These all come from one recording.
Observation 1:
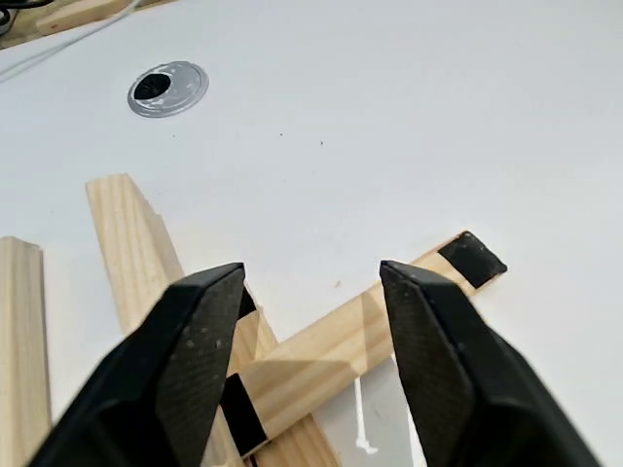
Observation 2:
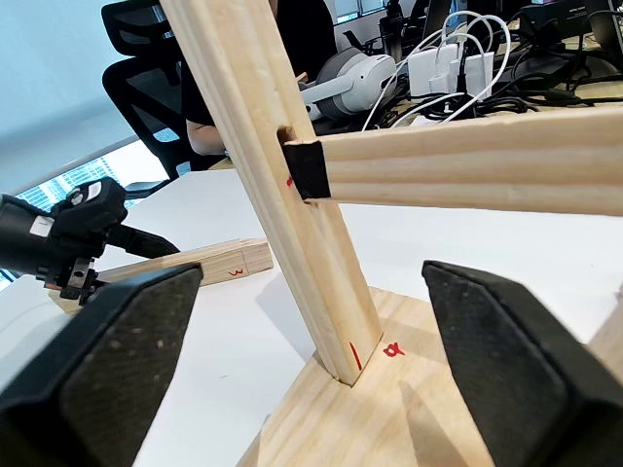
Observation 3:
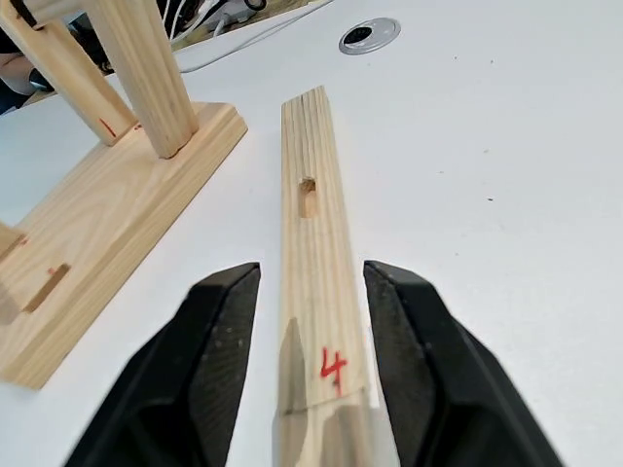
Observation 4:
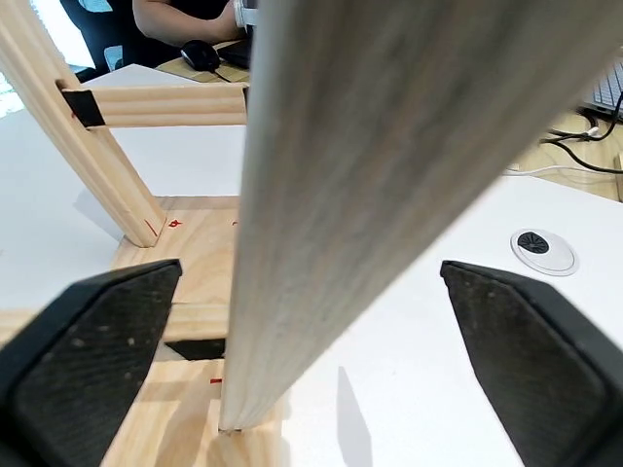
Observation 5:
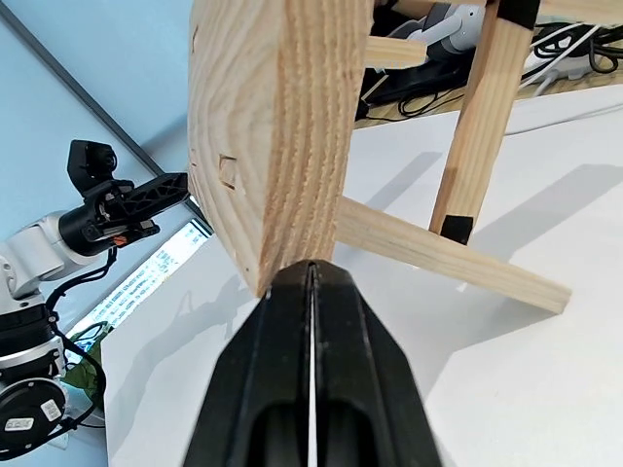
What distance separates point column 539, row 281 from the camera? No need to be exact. 19 cm
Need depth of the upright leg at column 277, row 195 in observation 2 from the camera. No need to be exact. 12 cm
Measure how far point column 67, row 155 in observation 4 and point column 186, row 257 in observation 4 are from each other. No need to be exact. 11 cm
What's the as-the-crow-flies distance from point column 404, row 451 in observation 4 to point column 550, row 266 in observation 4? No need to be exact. 18 cm
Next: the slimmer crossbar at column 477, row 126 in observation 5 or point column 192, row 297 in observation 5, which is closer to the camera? the slimmer crossbar at column 477, row 126 in observation 5
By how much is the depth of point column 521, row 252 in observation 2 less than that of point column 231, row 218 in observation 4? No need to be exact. 6 cm
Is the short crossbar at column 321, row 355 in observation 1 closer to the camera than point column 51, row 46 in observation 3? yep
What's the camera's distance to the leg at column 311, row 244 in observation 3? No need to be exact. 16 cm
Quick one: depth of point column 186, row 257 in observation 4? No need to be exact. 25 cm
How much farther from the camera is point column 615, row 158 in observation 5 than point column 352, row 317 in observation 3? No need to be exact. 13 cm
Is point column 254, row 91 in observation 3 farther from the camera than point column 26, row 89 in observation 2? nope
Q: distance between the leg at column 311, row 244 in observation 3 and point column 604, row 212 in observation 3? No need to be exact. 14 cm
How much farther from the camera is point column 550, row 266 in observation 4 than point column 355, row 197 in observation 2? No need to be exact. 13 cm
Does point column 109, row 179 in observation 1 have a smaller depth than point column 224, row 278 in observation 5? yep
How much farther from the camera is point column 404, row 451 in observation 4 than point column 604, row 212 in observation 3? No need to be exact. 3 cm
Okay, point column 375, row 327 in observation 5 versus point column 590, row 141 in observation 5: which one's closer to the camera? point column 375, row 327 in observation 5
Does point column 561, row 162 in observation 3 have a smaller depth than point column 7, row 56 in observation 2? yep
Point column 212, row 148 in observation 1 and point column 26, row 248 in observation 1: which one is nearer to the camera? point column 26, row 248 in observation 1
